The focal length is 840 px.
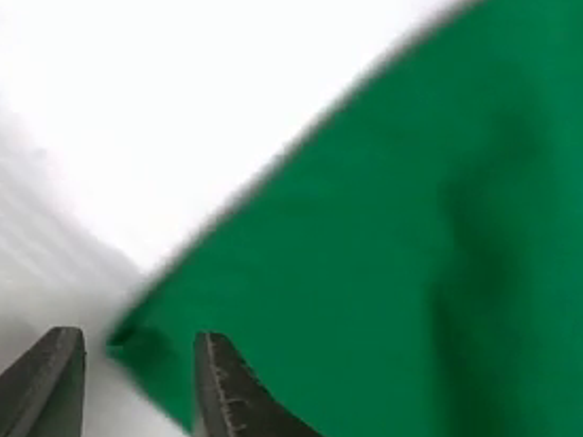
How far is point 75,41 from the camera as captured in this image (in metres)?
0.156

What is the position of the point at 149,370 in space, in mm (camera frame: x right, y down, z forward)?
(-30, 32, 172)

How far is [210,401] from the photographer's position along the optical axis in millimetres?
108

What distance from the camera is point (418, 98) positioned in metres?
0.189

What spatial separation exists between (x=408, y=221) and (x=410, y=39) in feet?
0.130

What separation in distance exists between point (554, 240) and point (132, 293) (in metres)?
0.102

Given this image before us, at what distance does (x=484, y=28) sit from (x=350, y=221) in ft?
0.172

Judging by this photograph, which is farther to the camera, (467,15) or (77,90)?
(467,15)

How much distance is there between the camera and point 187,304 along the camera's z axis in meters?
0.173

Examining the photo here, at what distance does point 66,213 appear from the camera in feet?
0.525

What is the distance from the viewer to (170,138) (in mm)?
167

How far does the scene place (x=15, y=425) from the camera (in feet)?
0.306

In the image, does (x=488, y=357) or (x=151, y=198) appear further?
(x=488, y=357)

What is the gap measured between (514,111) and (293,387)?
0.080 m

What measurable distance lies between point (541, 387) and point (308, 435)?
0.426 feet

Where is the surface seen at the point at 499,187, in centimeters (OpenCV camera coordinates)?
(4.7, -0.7, 20.0)

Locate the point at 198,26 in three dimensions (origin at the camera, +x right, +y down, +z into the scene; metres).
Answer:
(-0.019, -0.038, 0.166)

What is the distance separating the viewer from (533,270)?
0.674ft

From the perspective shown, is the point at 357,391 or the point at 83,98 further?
the point at 357,391

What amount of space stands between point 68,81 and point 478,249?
10.1 centimetres

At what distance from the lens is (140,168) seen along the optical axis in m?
0.165
